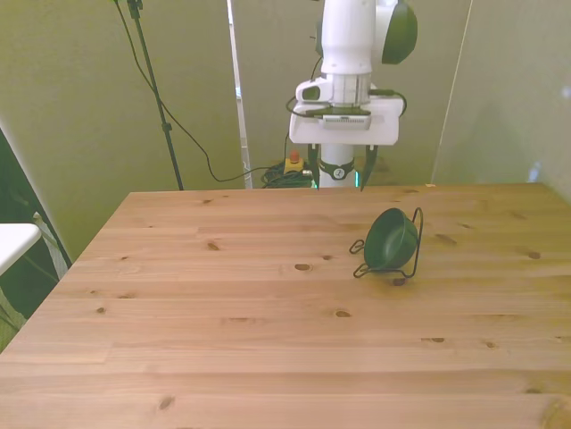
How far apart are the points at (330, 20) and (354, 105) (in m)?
0.134
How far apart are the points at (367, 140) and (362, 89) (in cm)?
9.5
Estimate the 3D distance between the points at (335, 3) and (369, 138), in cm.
22.6
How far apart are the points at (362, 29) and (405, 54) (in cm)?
13.6
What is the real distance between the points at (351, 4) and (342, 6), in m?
0.015
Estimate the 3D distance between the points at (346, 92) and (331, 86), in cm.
2.8
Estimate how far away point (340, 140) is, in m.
0.649
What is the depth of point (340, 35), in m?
0.544
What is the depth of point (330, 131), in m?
0.644
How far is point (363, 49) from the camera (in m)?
0.554
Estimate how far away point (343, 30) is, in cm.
53.9
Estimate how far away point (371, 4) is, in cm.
53.2
